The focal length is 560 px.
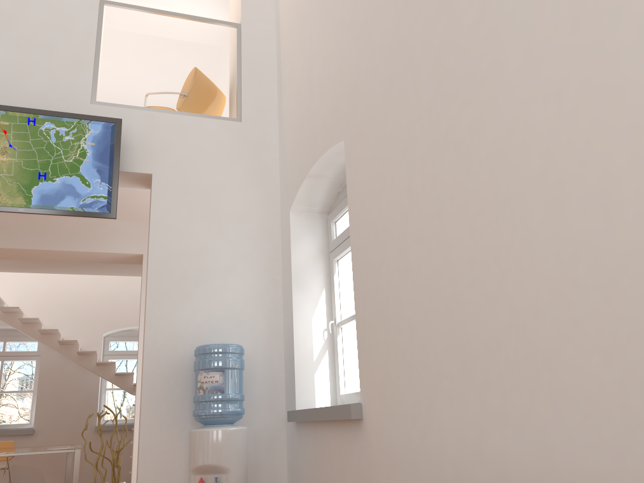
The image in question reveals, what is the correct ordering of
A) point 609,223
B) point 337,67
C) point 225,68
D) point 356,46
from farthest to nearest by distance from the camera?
point 225,68 → point 337,67 → point 356,46 → point 609,223

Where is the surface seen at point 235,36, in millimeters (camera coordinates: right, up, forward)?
(-848, 2012, 5529)

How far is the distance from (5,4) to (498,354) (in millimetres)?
5036

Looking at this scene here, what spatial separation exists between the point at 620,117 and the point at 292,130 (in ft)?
11.5

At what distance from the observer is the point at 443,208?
7.85 feet

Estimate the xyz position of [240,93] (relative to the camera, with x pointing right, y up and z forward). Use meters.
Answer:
(-0.77, 1.41, 5.34)

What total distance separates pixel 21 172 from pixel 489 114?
369 cm

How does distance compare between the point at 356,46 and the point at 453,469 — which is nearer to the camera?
the point at 453,469

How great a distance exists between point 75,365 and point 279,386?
678cm

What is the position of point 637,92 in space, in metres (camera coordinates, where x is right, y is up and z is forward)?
(0.83, 0.39, 1.49)

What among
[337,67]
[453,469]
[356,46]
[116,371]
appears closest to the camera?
[453,469]

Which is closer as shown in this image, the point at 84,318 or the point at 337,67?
the point at 337,67

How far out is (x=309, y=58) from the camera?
175 inches

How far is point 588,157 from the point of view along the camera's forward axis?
1.64m

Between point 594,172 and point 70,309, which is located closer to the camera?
point 594,172

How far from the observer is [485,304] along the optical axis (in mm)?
2074

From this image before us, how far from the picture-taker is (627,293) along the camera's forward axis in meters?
1.48

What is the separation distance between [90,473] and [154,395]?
650 centimetres

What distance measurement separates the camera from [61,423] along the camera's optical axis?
9.64 meters

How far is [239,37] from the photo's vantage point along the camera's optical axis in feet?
18.1

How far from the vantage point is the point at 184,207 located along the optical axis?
482cm

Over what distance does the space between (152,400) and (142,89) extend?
2692mm

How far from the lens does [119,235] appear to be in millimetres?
6995
